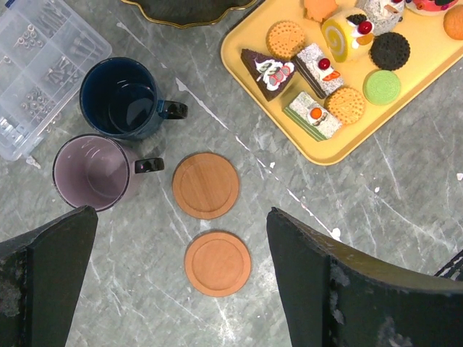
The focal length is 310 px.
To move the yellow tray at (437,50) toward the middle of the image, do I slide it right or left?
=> Left.
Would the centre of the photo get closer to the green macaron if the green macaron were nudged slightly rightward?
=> No.
